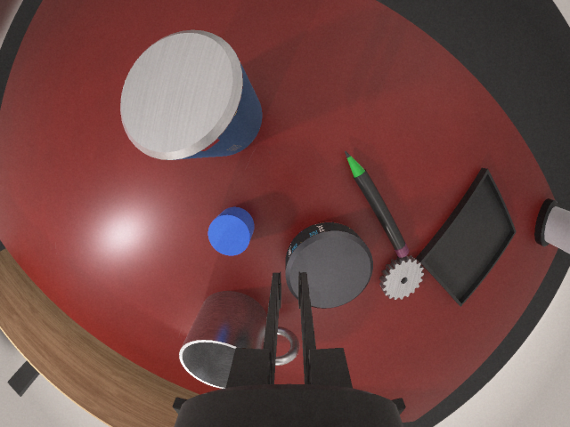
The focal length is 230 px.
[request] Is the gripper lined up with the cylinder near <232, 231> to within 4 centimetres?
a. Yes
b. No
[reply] b. No
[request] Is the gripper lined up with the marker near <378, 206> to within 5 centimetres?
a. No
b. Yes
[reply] a. No
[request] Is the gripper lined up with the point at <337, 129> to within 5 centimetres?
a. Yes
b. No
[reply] b. No
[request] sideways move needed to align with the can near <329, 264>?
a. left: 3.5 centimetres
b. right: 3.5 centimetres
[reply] b. right: 3.5 centimetres
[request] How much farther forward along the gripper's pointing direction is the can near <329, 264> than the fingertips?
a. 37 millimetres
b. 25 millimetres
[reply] a. 37 millimetres
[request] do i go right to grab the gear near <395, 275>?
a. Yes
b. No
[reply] a. Yes
